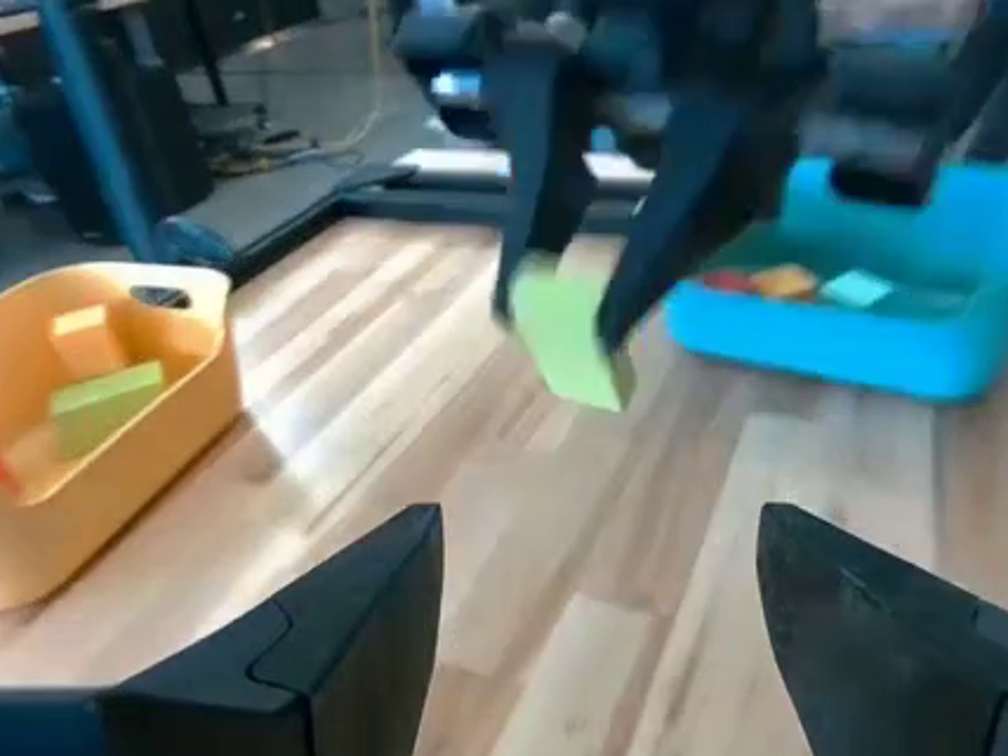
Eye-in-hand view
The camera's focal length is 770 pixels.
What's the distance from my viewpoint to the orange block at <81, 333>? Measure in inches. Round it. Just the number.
17
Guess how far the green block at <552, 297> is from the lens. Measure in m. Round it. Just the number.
0.23
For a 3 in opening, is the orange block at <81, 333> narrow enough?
Yes
